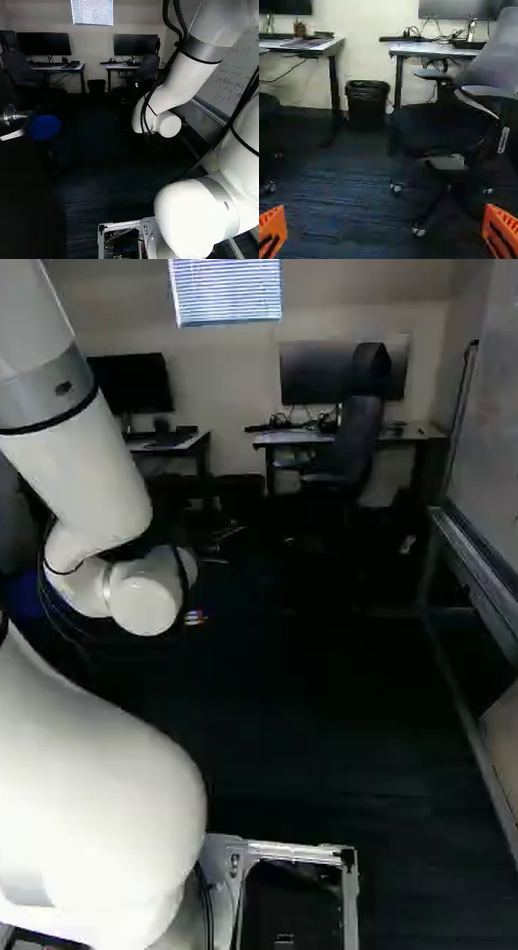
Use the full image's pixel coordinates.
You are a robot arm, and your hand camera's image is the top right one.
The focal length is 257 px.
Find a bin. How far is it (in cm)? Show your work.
Position in the image: (366, 103)
Edge pixels: (348, 106), (385, 106)
Size in the image = 385 - 348 = 37 px
Real size ~ 31.7 cm
Distance = focal length * real size / size in the image = 257 * 31.7 / 37 = 220.2 cm
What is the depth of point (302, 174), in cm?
173.5
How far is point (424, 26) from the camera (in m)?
2.045
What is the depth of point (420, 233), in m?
1.296
